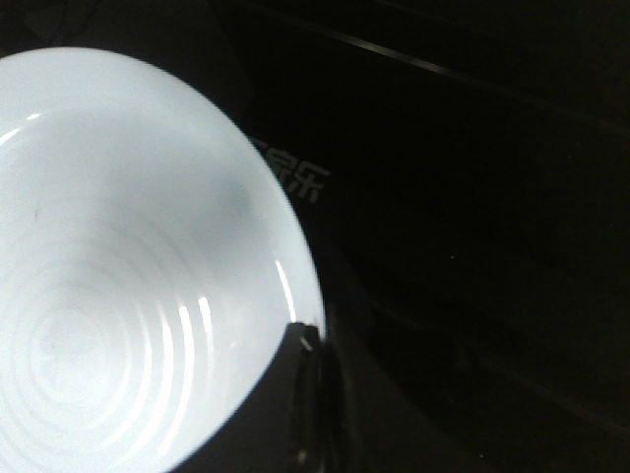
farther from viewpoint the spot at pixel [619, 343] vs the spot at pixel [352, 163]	The spot at pixel [352, 163]
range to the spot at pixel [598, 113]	0.182 meters
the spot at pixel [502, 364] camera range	0.168 meters
